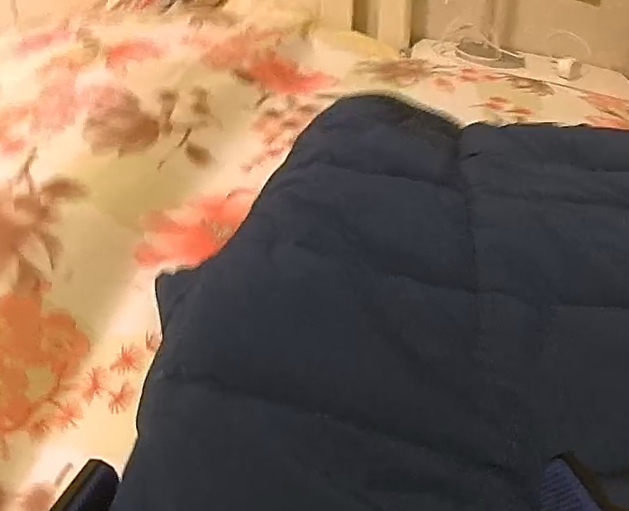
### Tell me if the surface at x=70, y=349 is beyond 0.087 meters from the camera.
yes

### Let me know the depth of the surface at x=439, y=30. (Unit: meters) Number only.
1.068

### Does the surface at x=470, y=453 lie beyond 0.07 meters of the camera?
yes

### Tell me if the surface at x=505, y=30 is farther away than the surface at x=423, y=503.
yes

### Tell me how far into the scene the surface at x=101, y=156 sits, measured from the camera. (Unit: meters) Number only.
0.264

